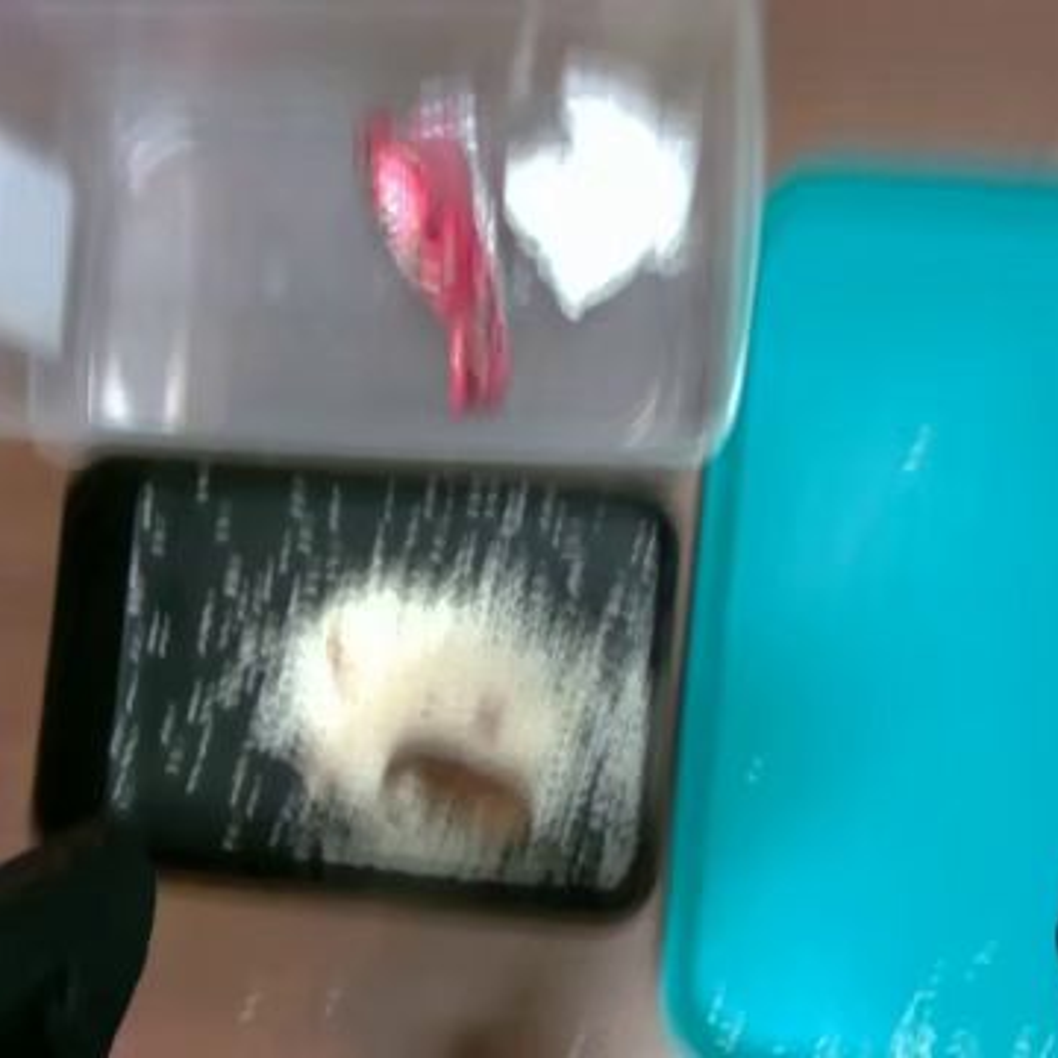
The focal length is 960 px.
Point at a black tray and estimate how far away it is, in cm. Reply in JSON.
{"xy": [154, 768], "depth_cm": 44.1}
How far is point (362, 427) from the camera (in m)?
0.44
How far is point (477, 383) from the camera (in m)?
0.43
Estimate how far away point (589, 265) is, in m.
0.42
